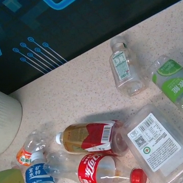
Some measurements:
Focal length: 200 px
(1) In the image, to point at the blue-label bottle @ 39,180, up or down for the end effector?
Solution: Down
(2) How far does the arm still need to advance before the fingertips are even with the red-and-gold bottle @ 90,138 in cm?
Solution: 25.6 centimeters
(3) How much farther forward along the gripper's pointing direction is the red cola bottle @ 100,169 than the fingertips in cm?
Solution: 20.4 centimeters
